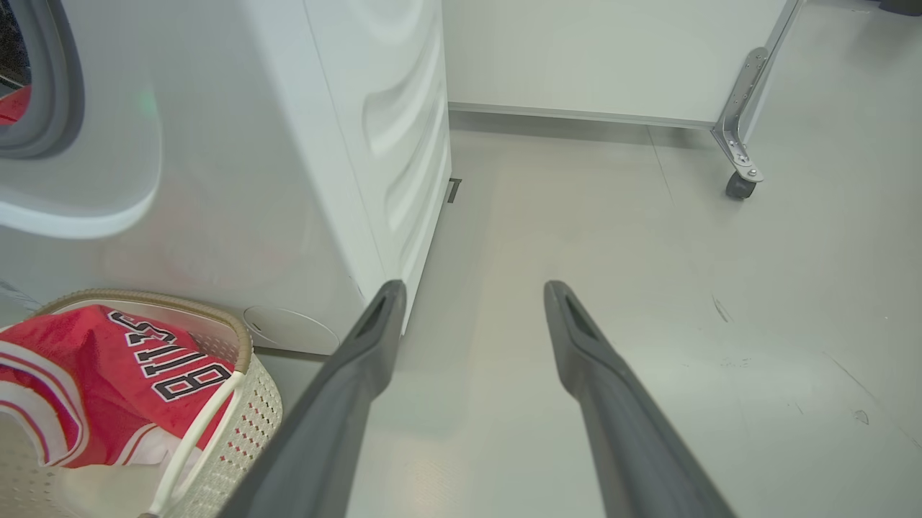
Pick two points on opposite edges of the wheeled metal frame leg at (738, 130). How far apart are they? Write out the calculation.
Actual size ≈ 24.5 cm
Edge pixels: (736, 197), (741, 70)
Size in pixels = √((741 − 736)² + (197 − 70)²) = 127 px
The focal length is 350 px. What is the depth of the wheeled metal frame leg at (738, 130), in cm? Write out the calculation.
Depth = focal length × actual size ÷ size in pixels = 350 × 24.5 ÷ 127 = 67.5 cm
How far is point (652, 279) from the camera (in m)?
0.550
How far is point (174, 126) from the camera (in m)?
0.213
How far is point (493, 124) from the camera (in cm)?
90.1
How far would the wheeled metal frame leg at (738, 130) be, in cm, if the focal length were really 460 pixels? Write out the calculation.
Depth = focal length × actual size ÷ size in pixels = 460 × 24.5 ÷ 127 = 88.7 cm
